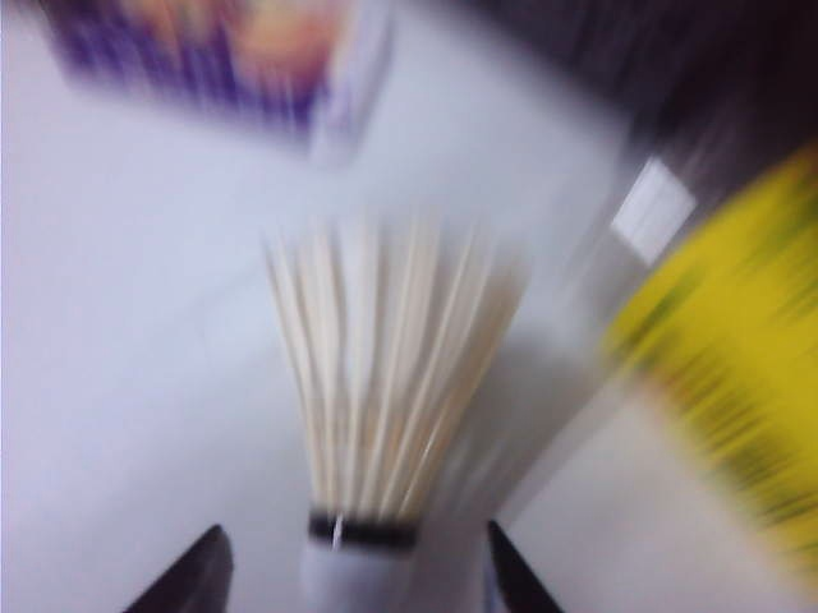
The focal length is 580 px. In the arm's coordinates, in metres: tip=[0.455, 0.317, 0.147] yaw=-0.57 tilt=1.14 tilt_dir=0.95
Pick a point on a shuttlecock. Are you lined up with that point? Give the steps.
Shuttlecock: at (393, 316)
Where the gripper would land if lowered vertically: (357, 569)
Gap right in the picture ≈ 0.004 m
Gap up in the picture ≈ 0.045 m
Picture right, in the arm's axes = (cos(yaw), sin(yaw)) = (cos(-0.57), sin(-0.57)) = (0.842, -0.540)
Picture up, in the arm's axes = (-sin(yaw), cos(yaw)) = (0.540, 0.842)
Move = gap right × picture right + gap up × picture up = 0.004 × (0.842, -0.540) + 0.045 × (0.540, 0.842) = (0.028, 0.036) m
Target = tip + move = (0.455, 0.317) + (0.028, 0.036) = (0.483, 0.353) m
Distance to move = √(0.028² + 0.036²) = 0.046 m
Lined up (within 0.02 m)? 0.046 ≥ 0.02, so no
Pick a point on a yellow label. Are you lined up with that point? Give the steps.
Yellow label: at (720, 328)
Where the gripper would land if lowered vertically: (357, 569)
Gap right in the picture ≈ 0.079 m
Gap up in the picture ≈ 0.049 m
Picture right, in the arm's axes = (cos(yaw), sin(yaw)) = (cos(-0.57), sin(-0.57)) = (0.842, -0.540)
Picture up, in the arm's axes = (-sin(yaw), cos(yaw)) = (0.540, 0.842)
Move = gap right × picture right + gap up × picture up = 0.079 × (0.842, -0.540) + 0.049 × (0.540, 0.842) = (0.093, -0.001) m
Target = tip + move = (0.455, 0.317) + (0.093, -0.001) = (0.548, 0.316) m
Distance to move = √(0.093² + (-0.001)²) = 0.093 m
Lined up (within 0.02 m)? 0.093 ≥ 0.02, so no
